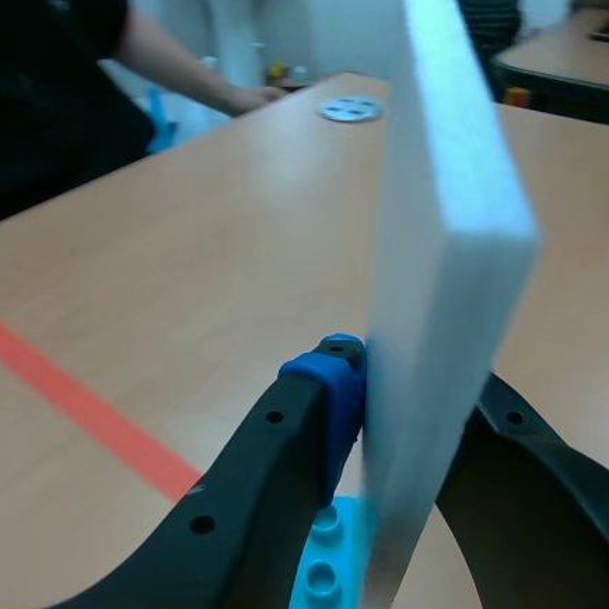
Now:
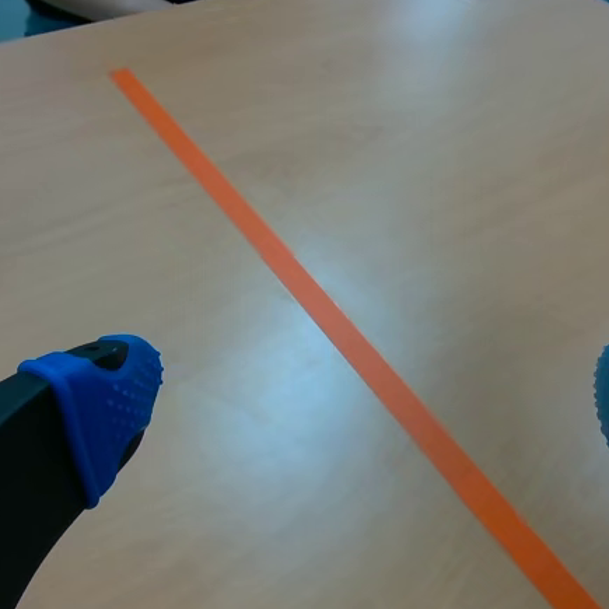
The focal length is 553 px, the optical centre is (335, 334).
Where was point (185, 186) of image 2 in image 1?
[120, 463]
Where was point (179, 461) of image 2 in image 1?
out of view
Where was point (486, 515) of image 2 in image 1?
out of view
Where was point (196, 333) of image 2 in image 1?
out of view
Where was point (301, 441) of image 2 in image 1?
out of view
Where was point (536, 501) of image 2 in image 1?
out of view
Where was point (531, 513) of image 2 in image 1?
out of view
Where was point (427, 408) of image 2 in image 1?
out of view
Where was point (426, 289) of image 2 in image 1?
hidden
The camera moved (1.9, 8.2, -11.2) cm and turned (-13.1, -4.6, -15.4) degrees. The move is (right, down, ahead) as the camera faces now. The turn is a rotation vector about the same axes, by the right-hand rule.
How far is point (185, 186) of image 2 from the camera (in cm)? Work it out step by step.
In image 1: (120, 463)
Lens distortion: small
Corrected for the turn = (120, 463) rotated by (13.1, 4.6, 15.4) degrees = (163, 281)
Shift in y = 281 - 186 = 95 px
Pixels from centre = 281 - 334 = -53 px
Depth = (focal length * move down - pixels from centre * move ahead) / shift = (553 * 8.2 - (-53) * (-11.2)) / 95 = (4534.6 - 593.6) / 95 = 3941 / 95 = 41.5 cm
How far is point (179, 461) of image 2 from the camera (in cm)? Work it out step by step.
In image 1: out of view, so can't triangulate
Estimated depth ~ 29.2 cm
